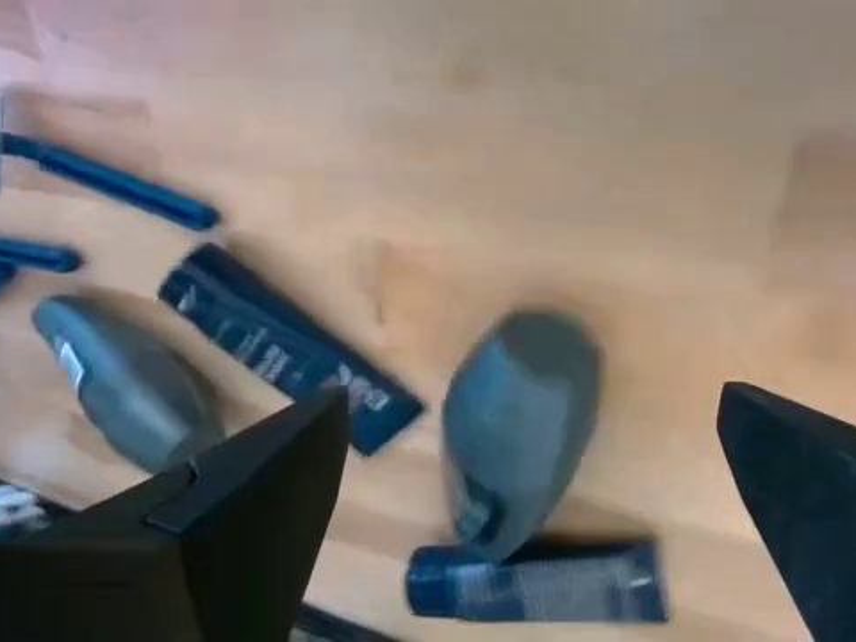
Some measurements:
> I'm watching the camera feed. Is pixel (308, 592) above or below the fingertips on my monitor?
below
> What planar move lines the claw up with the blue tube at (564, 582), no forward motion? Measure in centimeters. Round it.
right: 2 cm and down: 12 cm
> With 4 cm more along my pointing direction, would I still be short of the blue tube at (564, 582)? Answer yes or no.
yes
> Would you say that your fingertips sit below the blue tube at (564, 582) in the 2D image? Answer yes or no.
no
